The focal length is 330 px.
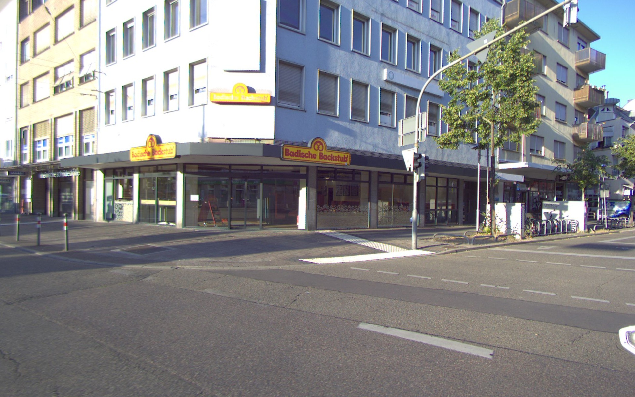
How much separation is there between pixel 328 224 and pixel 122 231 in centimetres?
846

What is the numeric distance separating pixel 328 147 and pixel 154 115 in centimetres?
798

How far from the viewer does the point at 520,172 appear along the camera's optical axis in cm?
2404

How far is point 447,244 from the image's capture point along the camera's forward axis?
11194 mm

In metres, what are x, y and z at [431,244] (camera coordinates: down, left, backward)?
(1.43, -3.81, -11.17)

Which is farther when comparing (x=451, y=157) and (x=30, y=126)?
(x=30, y=126)

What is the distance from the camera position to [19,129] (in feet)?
81.7

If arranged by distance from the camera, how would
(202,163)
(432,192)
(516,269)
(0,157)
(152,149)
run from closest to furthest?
1. (516,269)
2. (152,149)
3. (202,163)
4. (432,192)
5. (0,157)

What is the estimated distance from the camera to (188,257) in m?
8.30

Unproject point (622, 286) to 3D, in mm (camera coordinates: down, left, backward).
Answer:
(1491, -5504, -5919)

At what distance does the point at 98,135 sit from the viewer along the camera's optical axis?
57.8 ft

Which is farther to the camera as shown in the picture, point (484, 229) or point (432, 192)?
point (432, 192)

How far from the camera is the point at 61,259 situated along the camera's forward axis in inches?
313

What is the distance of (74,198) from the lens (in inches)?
760

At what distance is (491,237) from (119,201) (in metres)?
17.6

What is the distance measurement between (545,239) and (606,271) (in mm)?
7035

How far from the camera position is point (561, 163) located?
926 inches

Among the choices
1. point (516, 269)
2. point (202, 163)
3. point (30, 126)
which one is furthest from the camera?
point (30, 126)

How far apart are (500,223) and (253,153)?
11.5m

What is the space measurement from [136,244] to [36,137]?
20.0 meters

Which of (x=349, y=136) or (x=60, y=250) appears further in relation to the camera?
(x=349, y=136)

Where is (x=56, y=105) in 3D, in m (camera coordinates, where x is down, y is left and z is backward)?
(-5.84, 16.74, -20.70)

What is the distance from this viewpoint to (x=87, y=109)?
18850mm
